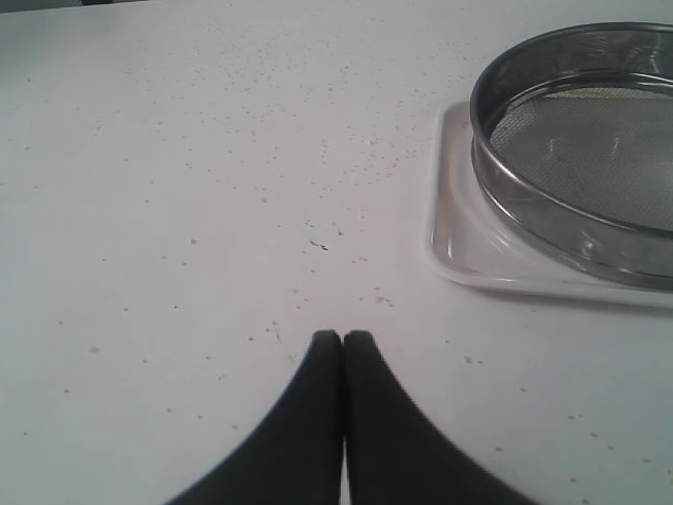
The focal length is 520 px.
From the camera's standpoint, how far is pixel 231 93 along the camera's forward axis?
478 millimetres

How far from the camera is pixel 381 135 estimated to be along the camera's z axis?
410 mm

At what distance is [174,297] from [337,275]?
0.320 ft

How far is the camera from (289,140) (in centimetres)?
41.7

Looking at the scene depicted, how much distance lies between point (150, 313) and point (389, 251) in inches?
5.75

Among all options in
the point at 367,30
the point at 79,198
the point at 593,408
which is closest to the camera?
the point at 593,408

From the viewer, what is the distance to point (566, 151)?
1.196 ft

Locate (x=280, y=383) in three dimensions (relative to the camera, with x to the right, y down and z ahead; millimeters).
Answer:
(-28, 66, 267)

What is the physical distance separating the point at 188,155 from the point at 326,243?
0.513ft

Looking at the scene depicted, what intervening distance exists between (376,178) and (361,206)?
3.1 cm

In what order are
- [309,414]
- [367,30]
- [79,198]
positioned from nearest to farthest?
[309,414]
[79,198]
[367,30]

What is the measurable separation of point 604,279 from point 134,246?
0.940 ft

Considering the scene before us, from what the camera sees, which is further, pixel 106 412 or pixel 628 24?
pixel 628 24

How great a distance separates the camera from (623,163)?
350mm

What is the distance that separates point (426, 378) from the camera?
26.2 centimetres

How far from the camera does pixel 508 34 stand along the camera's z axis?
0.507 m

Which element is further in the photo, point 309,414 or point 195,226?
point 195,226

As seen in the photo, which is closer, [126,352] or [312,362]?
[312,362]

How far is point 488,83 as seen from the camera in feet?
1.169

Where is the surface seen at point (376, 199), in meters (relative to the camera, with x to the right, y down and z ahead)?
(0.027, -0.036, 0.358)

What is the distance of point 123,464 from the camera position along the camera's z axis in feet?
0.808

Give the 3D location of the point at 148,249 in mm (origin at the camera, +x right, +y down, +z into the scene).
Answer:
(-123, -2, 343)

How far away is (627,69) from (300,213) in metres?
0.269
